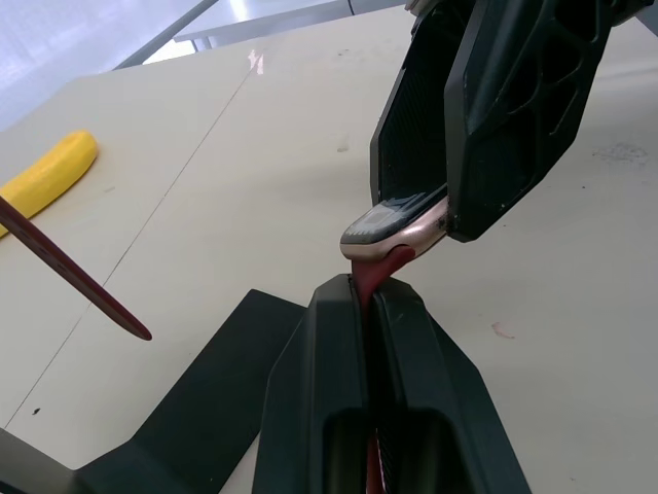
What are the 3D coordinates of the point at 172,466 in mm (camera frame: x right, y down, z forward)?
(-71, 101, 182)

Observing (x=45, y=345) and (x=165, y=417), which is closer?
(x=165, y=417)

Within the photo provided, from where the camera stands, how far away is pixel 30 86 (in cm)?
72.8

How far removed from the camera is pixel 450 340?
0.229 ft

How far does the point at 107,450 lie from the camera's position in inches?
7.92

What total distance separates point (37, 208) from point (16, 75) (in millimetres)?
497

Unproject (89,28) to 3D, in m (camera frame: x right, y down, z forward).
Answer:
(-0.490, -0.451, 0.824)

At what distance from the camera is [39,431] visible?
223mm

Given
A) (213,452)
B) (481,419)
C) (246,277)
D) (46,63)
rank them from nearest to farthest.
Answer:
(481,419) < (213,452) < (246,277) < (46,63)

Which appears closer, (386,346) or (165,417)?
(386,346)

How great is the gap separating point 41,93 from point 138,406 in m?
0.777

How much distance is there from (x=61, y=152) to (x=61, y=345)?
0.778ft

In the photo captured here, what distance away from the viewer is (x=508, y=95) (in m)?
0.073

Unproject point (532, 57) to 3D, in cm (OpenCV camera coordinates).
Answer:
(3.8, -3.5, 7.3)

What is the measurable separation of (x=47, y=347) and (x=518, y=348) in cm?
29.6

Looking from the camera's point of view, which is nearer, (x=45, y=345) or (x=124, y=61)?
(x=45, y=345)

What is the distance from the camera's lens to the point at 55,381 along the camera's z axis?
24.8cm

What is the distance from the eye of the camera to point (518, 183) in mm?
78

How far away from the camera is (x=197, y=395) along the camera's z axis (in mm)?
207

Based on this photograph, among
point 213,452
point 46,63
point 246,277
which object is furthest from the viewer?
point 46,63

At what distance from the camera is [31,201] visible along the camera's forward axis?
38.4cm

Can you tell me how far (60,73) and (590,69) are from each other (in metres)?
0.947

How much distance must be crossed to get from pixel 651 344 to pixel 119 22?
1071 millimetres
